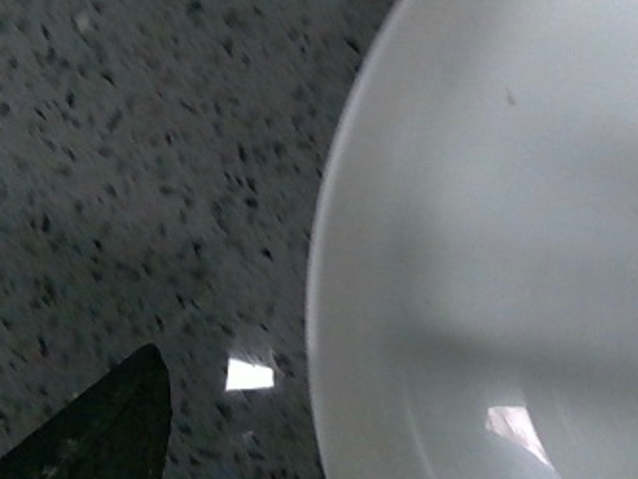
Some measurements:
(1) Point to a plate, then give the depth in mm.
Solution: (621,200), 131 mm
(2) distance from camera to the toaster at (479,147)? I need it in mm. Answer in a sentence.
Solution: I can't see the toaster here.
